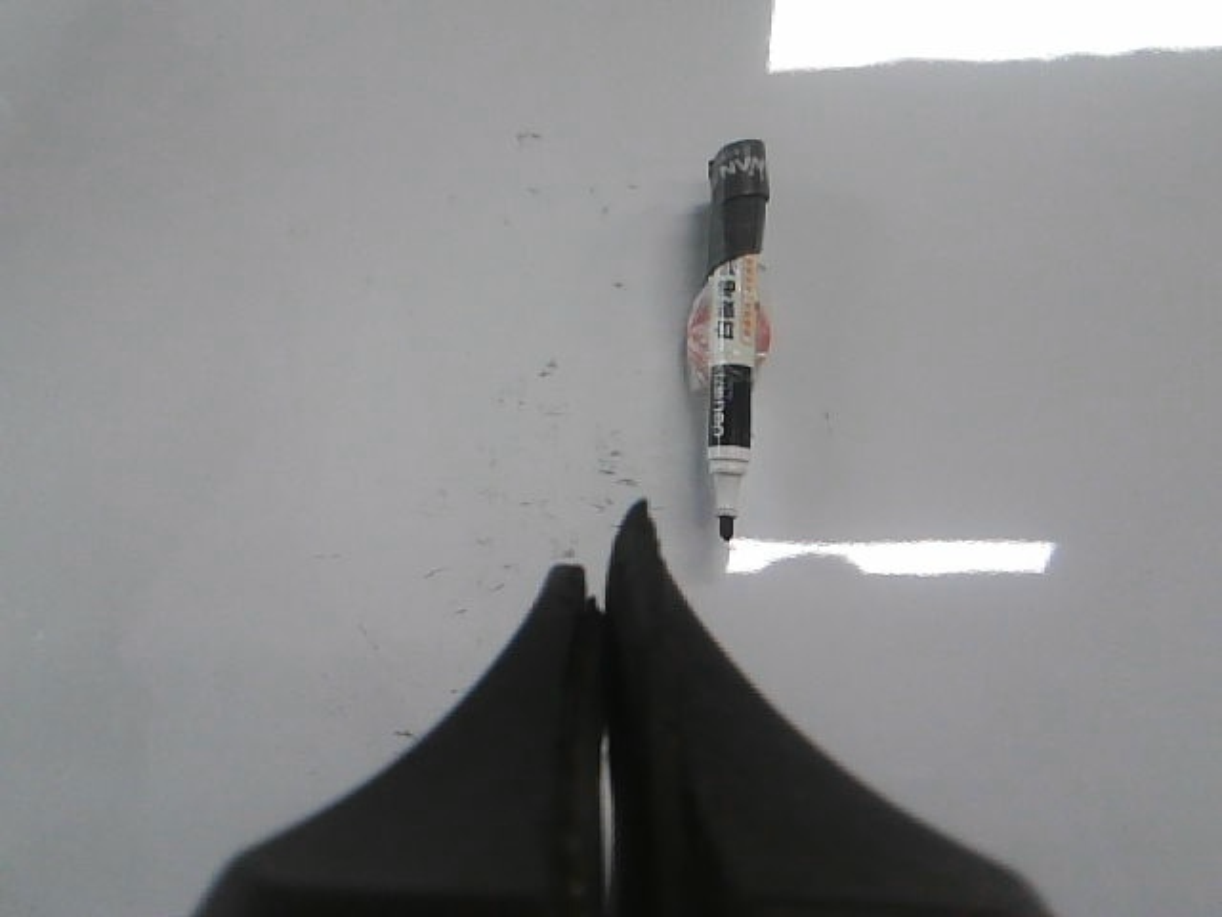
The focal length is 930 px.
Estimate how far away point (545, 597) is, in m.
0.116
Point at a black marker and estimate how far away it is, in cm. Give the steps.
Location: (739, 167)
Endpoints: (732, 536), (739, 142)
Apparent size = sqrt((739 - 732)^2 + (536 - 142)^2) = 394 px
Real size ≈ 13.8 cm
Depth = focal length * real size / apparent size = 930 * 13.8 / 394 = 32.6 cm
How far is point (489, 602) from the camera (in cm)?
33.5
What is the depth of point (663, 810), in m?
0.074
